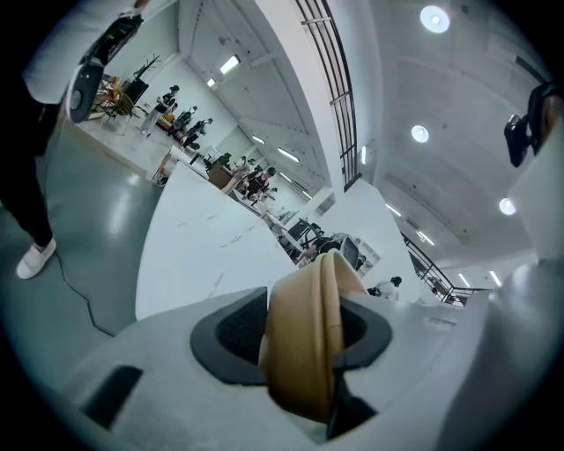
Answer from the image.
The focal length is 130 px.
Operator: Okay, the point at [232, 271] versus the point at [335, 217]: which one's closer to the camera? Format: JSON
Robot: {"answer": "point at [232, 271]"}
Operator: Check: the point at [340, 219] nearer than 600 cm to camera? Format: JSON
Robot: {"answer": true}
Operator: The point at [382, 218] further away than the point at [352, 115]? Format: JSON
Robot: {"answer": true}
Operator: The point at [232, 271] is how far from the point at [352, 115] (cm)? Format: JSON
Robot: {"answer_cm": 398}
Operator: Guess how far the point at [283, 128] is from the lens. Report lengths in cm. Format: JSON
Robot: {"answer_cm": 352}
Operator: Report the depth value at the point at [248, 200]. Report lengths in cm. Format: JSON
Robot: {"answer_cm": 254}
